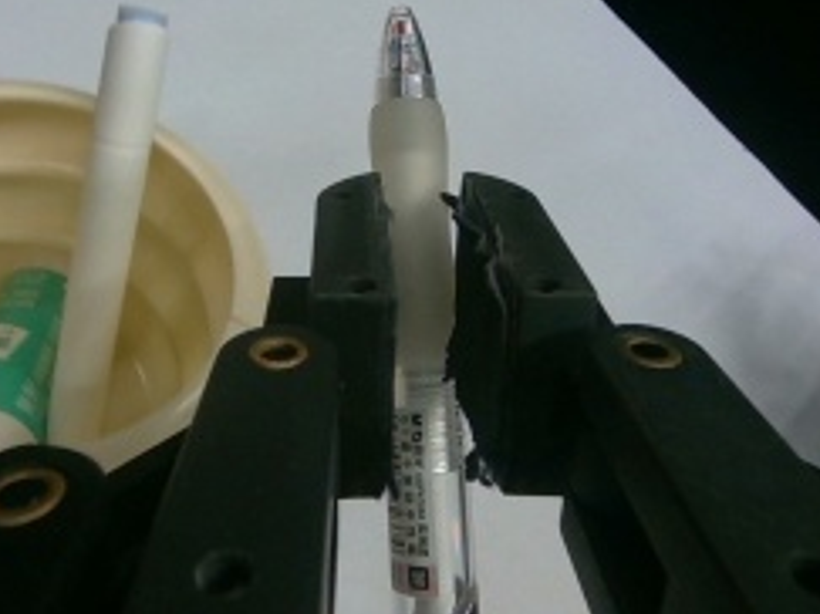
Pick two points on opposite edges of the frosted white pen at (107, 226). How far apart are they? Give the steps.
Physical span ≈ 1.1 cm
Opposite edges: (80, 222), (133, 231)
Span in pixels = √((133 - 80)² + (231 - 222)²) = 54 px
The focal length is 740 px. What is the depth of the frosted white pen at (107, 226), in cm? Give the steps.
Depth = focal length × physical span / span in pixels = 740 × 1.1 / 54 = 15.1 cm
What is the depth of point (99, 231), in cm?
15.9
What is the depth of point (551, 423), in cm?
8.0
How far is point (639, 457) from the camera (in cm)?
6.1
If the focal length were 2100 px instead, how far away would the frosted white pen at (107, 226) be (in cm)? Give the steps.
Depth = focal length × physical span / span in pixels = 2100 × 1.1 / 54 = 42.8 cm
